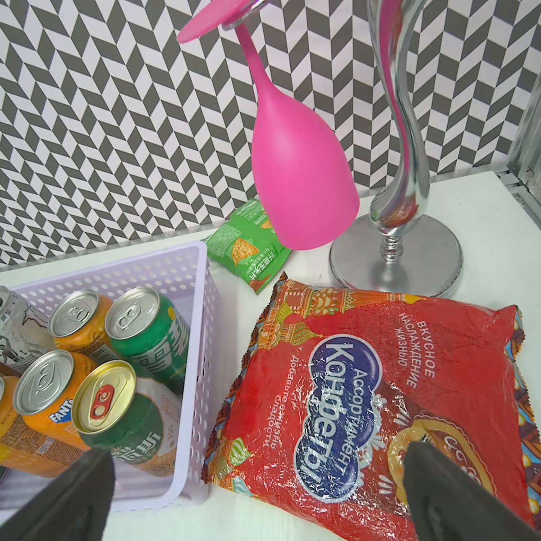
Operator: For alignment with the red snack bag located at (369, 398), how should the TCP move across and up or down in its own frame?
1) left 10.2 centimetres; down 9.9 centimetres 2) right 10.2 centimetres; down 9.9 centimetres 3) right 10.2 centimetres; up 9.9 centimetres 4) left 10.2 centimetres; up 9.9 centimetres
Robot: 2
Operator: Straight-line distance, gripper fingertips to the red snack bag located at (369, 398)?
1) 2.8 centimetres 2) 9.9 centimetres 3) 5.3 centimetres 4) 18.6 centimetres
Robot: 4
